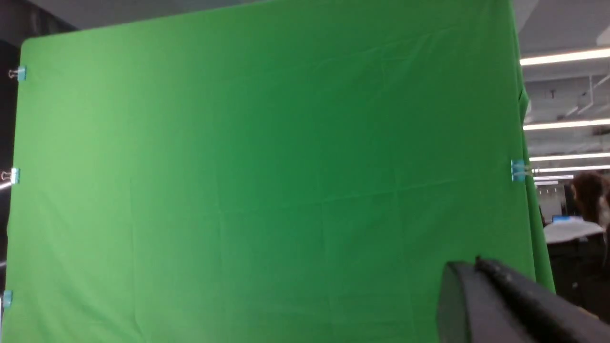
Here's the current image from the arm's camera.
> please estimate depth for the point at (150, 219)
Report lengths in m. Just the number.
0.816
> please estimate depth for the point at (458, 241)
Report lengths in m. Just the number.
0.684
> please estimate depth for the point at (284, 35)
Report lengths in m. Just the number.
0.796
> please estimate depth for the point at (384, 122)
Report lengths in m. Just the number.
0.731
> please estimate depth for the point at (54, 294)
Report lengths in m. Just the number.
0.848
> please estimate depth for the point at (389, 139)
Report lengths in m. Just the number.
0.725
